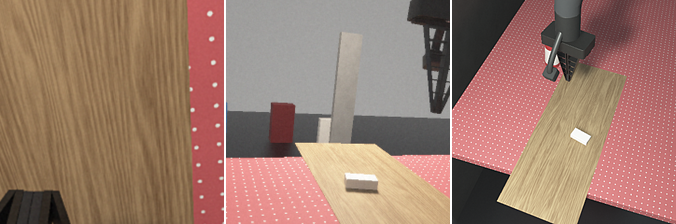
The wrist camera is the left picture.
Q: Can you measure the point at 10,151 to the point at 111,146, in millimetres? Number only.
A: 70
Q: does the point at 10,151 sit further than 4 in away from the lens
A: Yes
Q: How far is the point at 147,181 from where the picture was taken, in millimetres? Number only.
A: 255
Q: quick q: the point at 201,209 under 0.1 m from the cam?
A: No
